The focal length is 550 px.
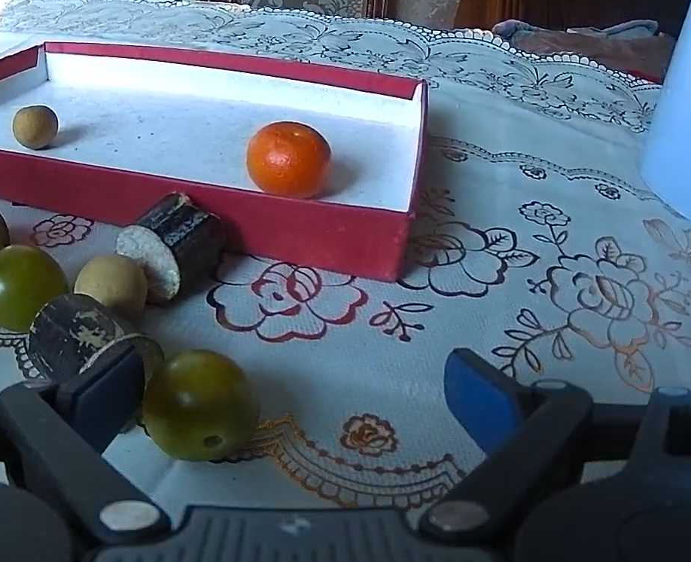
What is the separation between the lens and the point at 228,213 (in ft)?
0.751

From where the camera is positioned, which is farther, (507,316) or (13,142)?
(13,142)

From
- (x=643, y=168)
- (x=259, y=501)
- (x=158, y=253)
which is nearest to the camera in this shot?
(x=259, y=501)

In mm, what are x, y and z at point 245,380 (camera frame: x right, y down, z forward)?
(-28, 29, 159)

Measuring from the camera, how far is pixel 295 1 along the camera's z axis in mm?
986

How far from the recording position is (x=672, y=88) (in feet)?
1.090

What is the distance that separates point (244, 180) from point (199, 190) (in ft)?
0.238

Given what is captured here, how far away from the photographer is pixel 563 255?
271 millimetres

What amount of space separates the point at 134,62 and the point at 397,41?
0.318 metres

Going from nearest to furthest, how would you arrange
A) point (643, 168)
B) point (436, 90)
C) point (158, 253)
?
point (158, 253), point (643, 168), point (436, 90)

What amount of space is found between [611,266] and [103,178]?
0.249 m

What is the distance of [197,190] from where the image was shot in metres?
0.222

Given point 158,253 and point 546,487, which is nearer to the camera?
point 546,487

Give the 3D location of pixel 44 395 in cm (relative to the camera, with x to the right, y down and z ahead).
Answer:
(-5.3, 2.2, 8.9)

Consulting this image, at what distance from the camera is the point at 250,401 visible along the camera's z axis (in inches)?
6.24

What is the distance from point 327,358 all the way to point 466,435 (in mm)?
57

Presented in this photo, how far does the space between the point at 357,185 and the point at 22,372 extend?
0.195 m

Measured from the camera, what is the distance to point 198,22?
0.596m

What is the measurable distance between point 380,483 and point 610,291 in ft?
0.507

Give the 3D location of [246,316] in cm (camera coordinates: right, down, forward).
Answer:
(-3.8, 1.4, 21.6)

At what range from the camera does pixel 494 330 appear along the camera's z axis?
0.222 m

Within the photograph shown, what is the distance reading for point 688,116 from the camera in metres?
0.318
